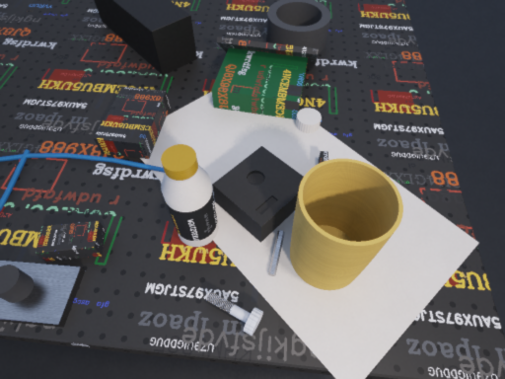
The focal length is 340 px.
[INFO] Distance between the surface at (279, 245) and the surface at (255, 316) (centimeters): 8.5
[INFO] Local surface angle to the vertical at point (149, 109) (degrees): 90
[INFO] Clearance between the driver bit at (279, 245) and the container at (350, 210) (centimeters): 0.9
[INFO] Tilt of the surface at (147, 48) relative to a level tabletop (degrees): 90
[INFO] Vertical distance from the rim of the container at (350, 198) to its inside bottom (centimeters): 11.2
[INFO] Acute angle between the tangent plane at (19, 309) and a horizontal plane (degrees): 0
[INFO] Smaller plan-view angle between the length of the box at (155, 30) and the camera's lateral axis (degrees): 49
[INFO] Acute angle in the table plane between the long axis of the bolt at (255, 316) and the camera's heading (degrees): 61
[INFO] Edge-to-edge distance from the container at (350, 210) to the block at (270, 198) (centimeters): 2.0
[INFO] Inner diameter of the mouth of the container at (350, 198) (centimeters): 7.8
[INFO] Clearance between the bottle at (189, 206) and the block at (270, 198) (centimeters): 1.4
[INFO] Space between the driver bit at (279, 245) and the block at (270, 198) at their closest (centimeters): 0.5
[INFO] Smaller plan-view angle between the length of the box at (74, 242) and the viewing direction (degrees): 84
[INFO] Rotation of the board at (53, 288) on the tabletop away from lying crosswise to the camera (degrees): 5
